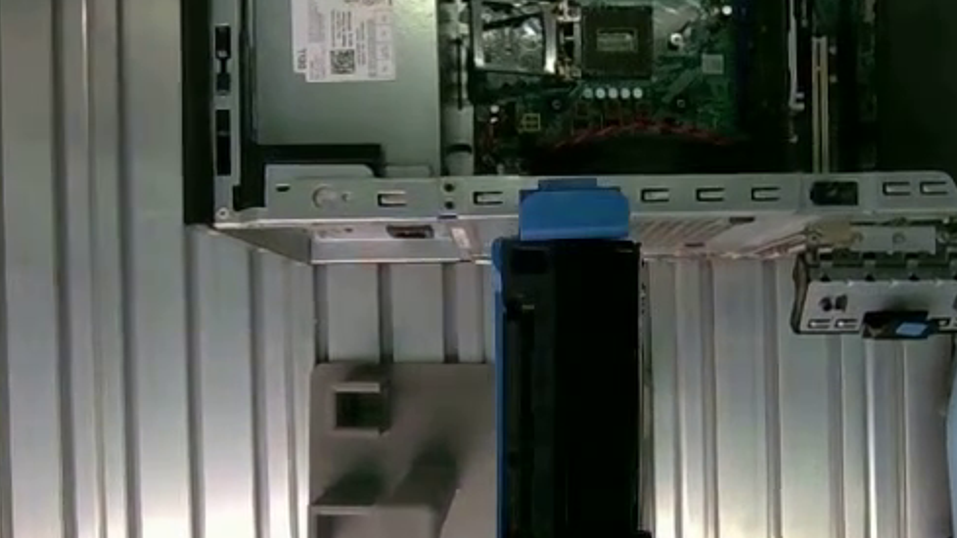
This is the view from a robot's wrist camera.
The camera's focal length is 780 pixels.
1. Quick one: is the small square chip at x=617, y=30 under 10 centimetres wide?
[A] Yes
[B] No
[A]
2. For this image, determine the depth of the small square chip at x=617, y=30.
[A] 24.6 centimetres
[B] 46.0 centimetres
[B]
